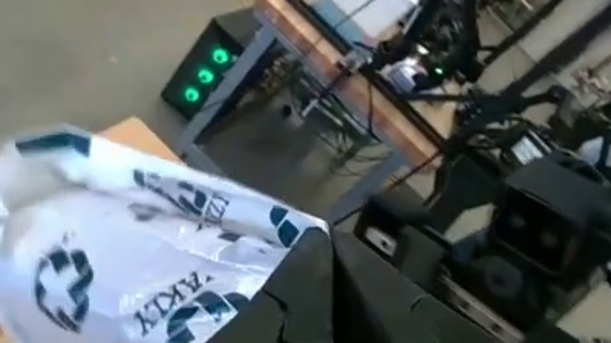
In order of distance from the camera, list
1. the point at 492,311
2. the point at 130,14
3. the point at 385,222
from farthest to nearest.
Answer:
the point at 130,14, the point at 385,222, the point at 492,311

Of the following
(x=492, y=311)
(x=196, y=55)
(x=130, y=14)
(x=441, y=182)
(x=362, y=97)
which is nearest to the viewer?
(x=492, y=311)

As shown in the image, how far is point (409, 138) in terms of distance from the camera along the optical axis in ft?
4.960

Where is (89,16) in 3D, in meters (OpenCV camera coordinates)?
(-1.019, -0.734, 2.292)

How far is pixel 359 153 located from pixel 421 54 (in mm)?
1153

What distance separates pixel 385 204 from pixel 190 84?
1903 mm

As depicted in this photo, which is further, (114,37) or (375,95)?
(114,37)

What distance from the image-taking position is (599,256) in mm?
271

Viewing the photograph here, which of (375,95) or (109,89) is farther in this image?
(109,89)

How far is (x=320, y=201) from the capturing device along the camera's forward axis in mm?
2216

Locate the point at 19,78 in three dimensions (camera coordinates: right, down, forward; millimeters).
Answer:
(-1056, -342, 1780)

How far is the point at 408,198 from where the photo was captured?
1.076ft

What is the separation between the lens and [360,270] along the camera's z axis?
3.35 inches

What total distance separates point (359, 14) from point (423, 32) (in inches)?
10.57

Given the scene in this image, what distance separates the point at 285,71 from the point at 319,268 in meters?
2.464

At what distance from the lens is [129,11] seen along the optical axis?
99.86 inches

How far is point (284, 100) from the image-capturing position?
2.449 m

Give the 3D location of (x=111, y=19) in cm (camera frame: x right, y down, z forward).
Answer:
(-95.4, -74.8, 238.9)

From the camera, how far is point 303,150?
2.355m

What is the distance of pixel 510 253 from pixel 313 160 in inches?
81.84

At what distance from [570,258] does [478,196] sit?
0.376 meters

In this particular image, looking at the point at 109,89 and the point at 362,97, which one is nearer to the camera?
the point at 362,97

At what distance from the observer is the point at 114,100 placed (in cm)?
202.6
